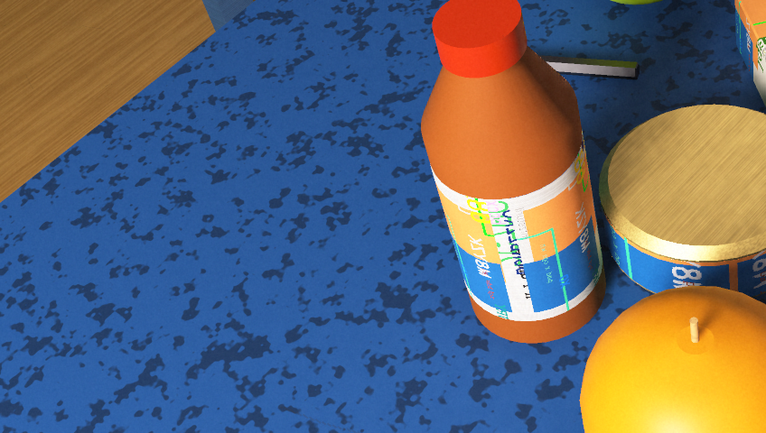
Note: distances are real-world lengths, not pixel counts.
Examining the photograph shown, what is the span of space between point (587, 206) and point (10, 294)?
28.6 cm

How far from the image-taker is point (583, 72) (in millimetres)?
578

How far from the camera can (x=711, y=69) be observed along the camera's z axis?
22.25 inches

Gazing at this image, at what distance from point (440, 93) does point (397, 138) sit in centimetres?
16.8

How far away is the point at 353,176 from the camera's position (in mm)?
574

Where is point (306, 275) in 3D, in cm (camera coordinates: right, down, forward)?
(-3.4, 2.6, 53.8)

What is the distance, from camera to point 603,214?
0.486m

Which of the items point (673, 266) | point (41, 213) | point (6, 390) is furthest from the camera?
point (41, 213)

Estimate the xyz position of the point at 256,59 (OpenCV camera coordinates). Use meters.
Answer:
(-0.069, -0.085, 0.652)

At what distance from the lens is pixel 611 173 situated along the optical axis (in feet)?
1.602

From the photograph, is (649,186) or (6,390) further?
(6,390)

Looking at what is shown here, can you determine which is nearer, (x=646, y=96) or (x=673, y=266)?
(x=673, y=266)

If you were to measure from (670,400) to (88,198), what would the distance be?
1.116 ft

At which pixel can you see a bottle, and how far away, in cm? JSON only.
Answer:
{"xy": [512, 176], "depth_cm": 41.4}

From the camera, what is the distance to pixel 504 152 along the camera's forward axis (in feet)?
1.344

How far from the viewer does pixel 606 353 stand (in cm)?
39.7

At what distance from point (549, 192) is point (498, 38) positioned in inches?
2.52

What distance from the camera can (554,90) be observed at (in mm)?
415
